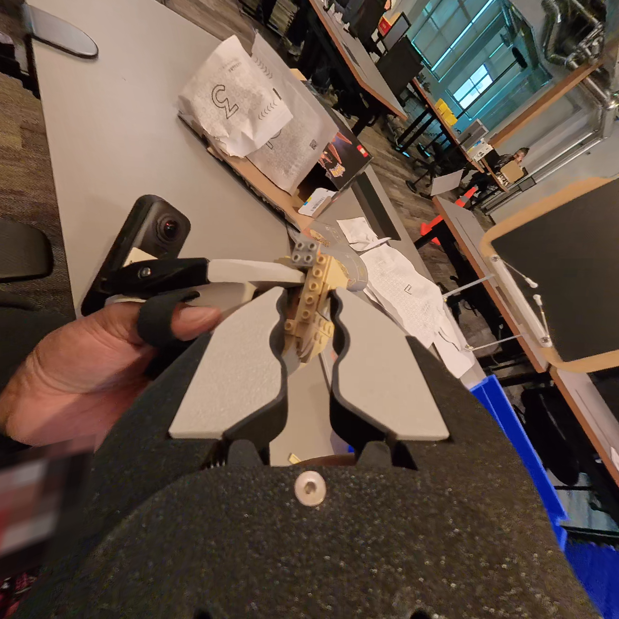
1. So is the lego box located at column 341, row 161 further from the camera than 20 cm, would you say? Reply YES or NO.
YES.
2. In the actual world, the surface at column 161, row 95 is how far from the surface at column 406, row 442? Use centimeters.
roughly 56.2 cm
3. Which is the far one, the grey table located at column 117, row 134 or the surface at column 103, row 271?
It would be the grey table located at column 117, row 134.
